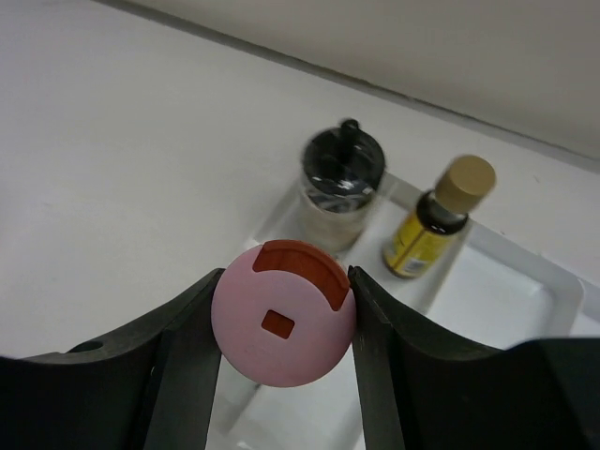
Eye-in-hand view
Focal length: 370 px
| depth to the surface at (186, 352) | 3.5 inches |
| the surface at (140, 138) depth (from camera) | 15.9 inches |
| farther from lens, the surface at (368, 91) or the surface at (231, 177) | The surface at (368, 91) |
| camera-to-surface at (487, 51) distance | 14.4 inches |
